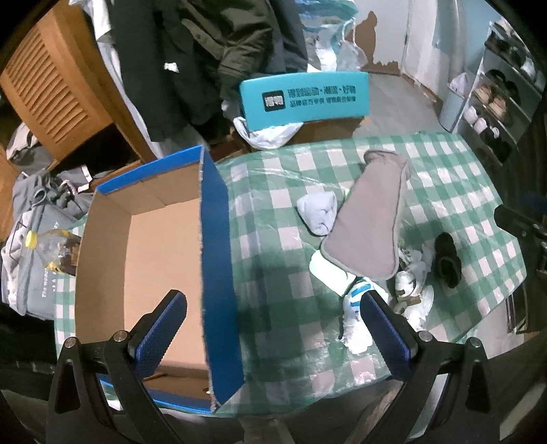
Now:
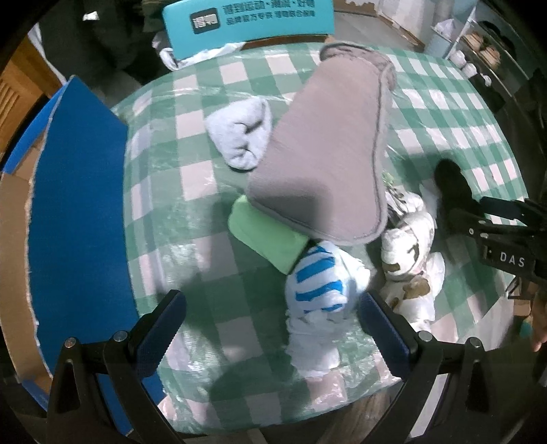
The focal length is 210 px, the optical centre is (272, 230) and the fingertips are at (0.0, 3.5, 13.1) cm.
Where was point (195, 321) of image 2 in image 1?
[285, 324]
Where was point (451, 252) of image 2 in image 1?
[442, 286]
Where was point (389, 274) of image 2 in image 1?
[399, 297]
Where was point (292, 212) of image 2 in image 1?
[347, 261]
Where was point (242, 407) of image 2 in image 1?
[308, 382]
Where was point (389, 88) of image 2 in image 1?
[407, 178]
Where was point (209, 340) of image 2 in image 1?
[293, 336]
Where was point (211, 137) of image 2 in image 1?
[300, 212]
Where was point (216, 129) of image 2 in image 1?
[307, 210]
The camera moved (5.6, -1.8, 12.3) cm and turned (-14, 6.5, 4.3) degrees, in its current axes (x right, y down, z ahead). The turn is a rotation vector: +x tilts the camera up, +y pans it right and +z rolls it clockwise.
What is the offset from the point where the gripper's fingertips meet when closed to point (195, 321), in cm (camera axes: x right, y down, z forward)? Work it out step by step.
Same point in image 1: (285, 324)
Lens distortion: too large to triangulate
Estimated depth ≈ 14.9 cm
Right of the camera ≈ -6.2 cm
Down from the camera ≈ 7.3 cm
Offset = (right, down, depth) − fingertips = (-6.2, 7.3, 14.9) − (0.0, 3.5, 13.1) = (-6.2, 3.8, 1.8) cm
If I closed now, would that point be between the fingertips? no
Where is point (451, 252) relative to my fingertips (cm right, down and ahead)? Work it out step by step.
Same point in image 1: (442, 286)
Lens distortion: too large to triangulate
Estimated depth ≈ 16.0 cm
Right of the camera ≈ 18.8 cm
Down from the camera ≈ 2.3 cm
Offset = (right, down, depth) − fingertips = (18.8, 2.3, 16.0) − (0.0, 3.5, 13.1) = (18.8, -1.2, 2.9) cm
If I closed now, would that point be between the fingertips? no
